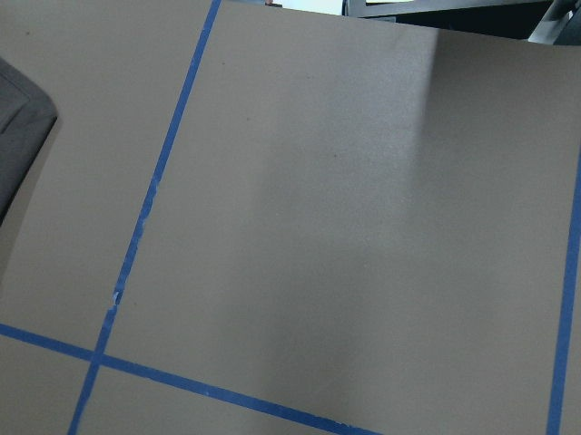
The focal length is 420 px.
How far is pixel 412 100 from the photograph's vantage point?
42.4cm

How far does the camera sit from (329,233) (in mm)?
402

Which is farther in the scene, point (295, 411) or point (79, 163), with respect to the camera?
point (79, 163)

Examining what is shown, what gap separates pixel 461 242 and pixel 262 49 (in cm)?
28.7

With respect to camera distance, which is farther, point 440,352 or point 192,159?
point 192,159

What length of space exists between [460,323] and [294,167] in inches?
8.34

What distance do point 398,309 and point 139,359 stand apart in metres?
0.244

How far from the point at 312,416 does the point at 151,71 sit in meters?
0.391

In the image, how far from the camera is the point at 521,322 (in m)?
0.366

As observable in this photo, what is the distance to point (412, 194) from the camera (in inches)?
15.83

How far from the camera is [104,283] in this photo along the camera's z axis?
414 millimetres

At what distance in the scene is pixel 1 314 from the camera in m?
0.417

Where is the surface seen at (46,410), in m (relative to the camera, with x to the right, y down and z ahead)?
(-0.229, 0.182, 0.391)

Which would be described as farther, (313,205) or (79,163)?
(79,163)

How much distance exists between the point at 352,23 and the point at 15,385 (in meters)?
0.499

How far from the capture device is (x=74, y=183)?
1.454 ft

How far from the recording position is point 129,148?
1.463ft

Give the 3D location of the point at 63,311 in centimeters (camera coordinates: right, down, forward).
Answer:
(-22.4, 9.4, 41.2)

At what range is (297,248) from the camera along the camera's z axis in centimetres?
40.2

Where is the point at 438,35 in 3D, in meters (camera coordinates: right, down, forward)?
(0.154, -0.189, 0.438)

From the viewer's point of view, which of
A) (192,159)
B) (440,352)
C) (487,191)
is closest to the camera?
(440,352)

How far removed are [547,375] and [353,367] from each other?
0.534 ft

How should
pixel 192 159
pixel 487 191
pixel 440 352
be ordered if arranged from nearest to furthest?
1. pixel 440 352
2. pixel 487 191
3. pixel 192 159
